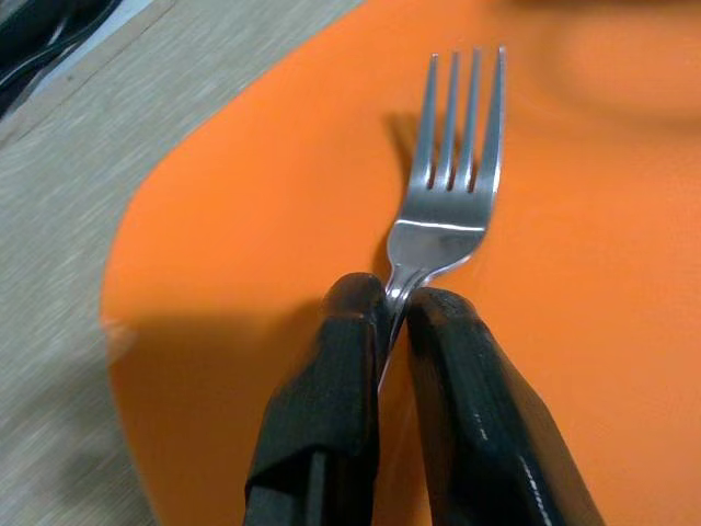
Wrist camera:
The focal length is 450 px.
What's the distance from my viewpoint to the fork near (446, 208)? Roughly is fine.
13 centimetres
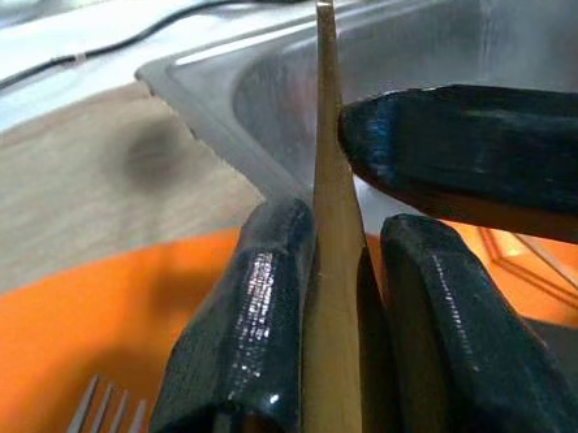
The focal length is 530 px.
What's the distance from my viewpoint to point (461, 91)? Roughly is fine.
11 centimetres
